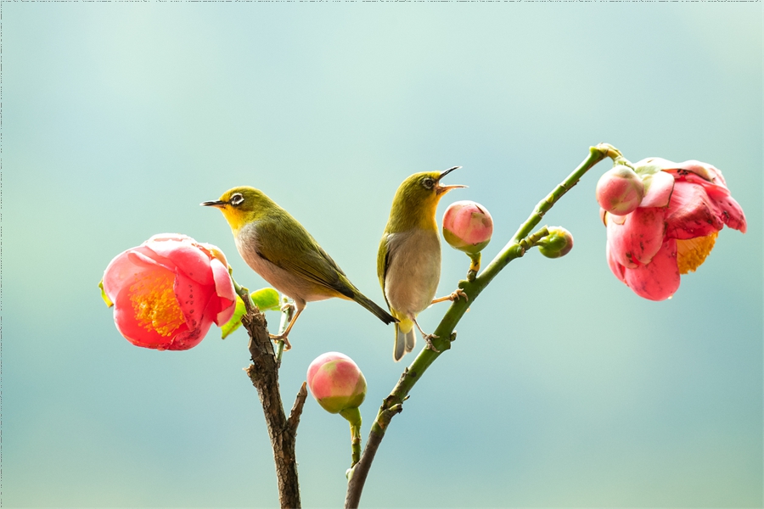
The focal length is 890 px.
From the image, the width of the perched bird at pixel (412, 254) is estimated at 3.3 centimeters.
Width-wise, the pink flower at pixel (669, 226) comes in at 6.7 centimeters.
In this photo, of the perched bird at pixel (412, 254) and the pink flower at pixel (669, 226), the one closer to the camera is the pink flower.
